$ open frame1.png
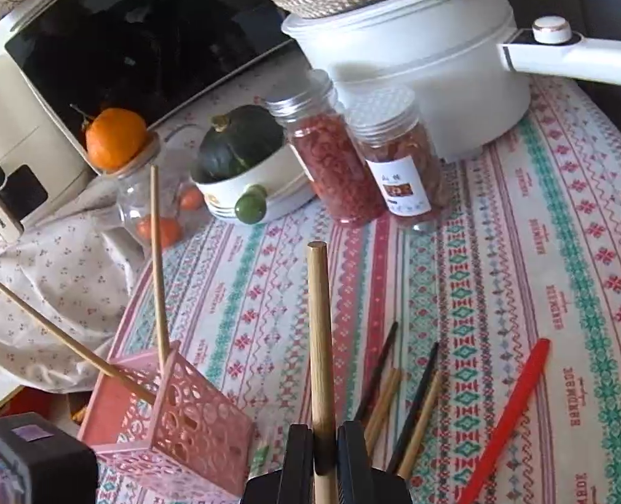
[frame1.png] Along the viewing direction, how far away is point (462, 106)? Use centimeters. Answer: 39.5 cm
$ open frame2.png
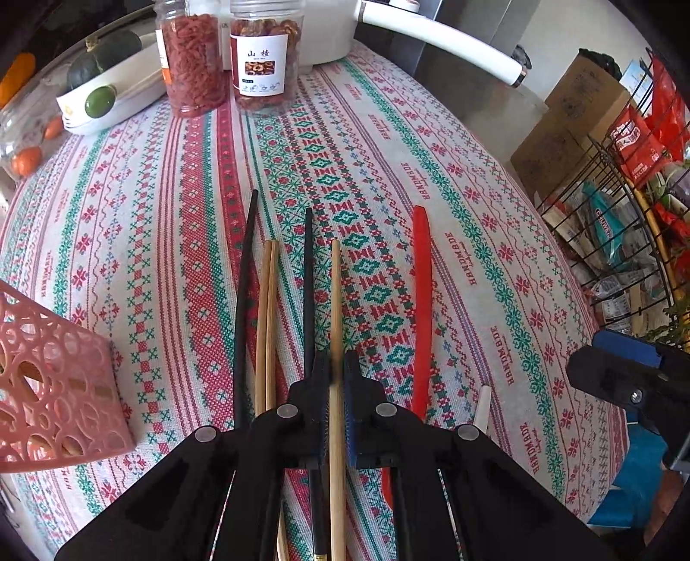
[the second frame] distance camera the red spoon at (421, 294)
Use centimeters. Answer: 14.6 cm
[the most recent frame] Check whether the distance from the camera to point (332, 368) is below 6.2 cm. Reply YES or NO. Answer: NO
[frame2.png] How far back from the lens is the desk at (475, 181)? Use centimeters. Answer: 20.1 cm
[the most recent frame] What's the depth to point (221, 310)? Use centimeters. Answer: 13.1 cm
